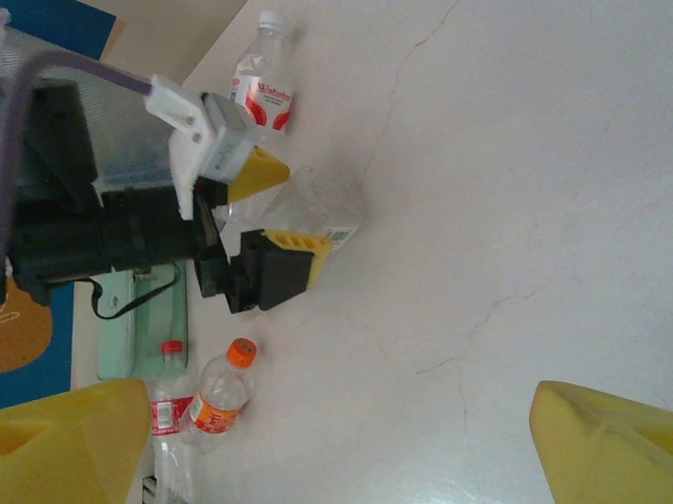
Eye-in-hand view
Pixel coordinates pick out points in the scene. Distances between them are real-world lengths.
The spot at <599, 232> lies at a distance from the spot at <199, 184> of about 25 cm.
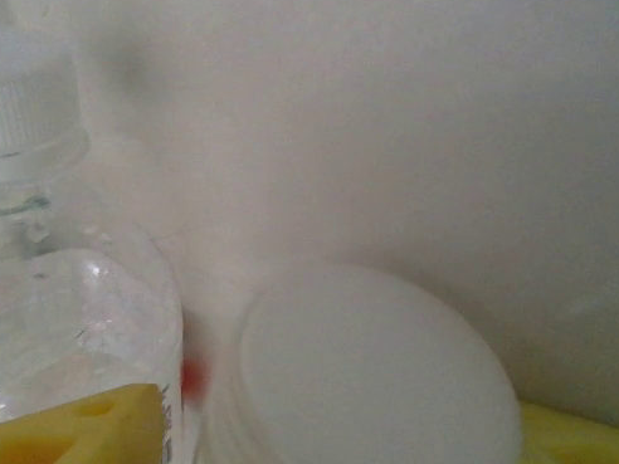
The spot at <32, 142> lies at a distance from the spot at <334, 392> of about 6 cm.
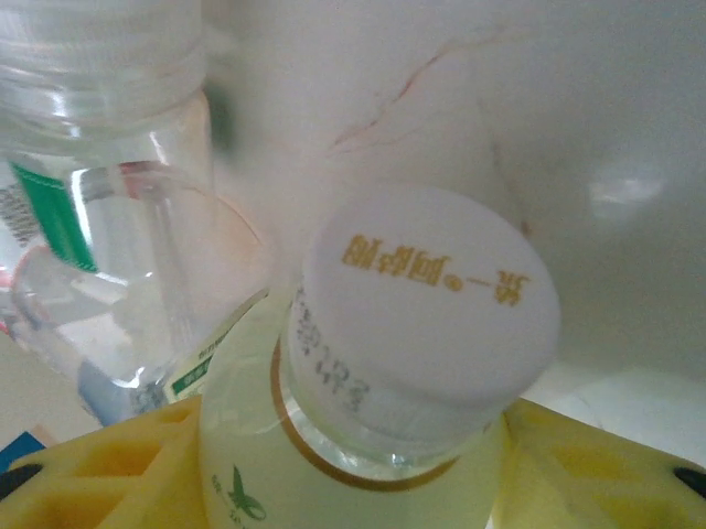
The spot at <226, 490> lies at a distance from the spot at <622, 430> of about 9 cm.
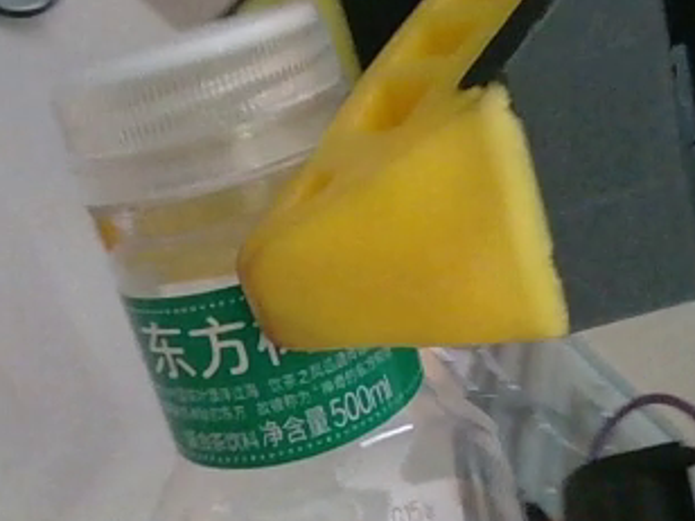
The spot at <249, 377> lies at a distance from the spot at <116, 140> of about 4 cm.
